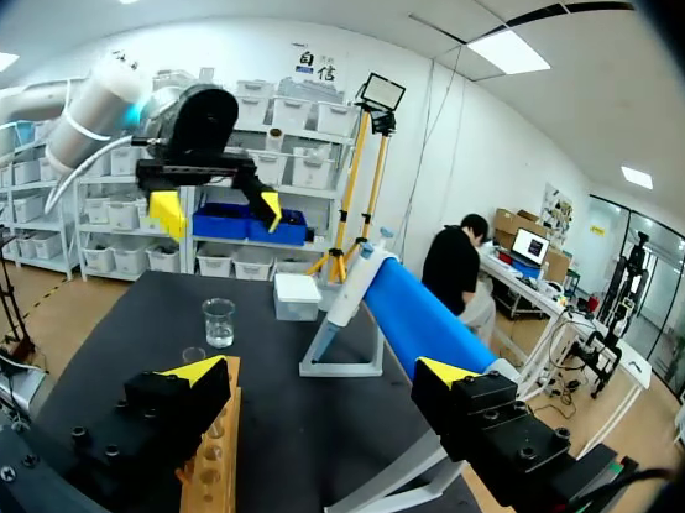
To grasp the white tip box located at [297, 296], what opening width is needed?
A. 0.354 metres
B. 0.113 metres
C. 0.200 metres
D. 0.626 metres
B. 0.113 metres
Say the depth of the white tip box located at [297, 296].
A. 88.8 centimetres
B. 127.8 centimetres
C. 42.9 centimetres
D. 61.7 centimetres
D. 61.7 centimetres
